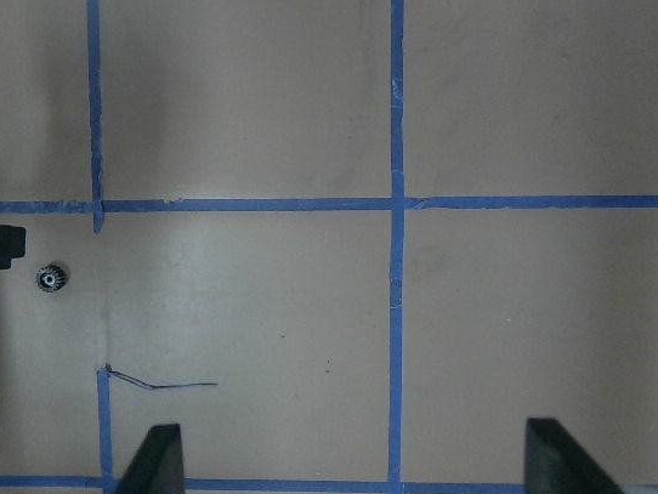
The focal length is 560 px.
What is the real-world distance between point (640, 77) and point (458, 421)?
311mm

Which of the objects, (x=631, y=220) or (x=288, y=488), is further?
(x=288, y=488)

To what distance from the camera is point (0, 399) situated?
48.1 cm

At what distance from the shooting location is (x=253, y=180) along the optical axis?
1.495ft

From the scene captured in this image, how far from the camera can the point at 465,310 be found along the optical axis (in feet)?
1.533

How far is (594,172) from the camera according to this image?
453mm

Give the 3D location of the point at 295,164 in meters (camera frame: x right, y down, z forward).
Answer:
(-0.027, -0.067, 0.454)

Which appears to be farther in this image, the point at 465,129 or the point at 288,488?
the point at 288,488

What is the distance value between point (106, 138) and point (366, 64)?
21.8cm

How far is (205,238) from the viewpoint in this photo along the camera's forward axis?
46.2cm

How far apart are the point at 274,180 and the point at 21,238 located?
19.0 cm

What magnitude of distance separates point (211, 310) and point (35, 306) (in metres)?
0.150

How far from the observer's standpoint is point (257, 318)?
0.470 metres

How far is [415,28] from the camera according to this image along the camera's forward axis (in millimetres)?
440

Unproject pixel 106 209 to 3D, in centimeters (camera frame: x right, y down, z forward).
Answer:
(-18.4, -3.1, 46.0)

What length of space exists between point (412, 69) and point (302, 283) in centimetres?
19.2

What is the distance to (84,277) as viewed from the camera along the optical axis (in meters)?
0.467

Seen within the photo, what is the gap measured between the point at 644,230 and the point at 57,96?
48.4 cm

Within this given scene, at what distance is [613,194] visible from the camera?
0.455 meters

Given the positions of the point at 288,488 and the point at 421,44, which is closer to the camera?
the point at 421,44

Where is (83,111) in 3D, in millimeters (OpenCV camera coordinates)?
(-200, -111, 450)
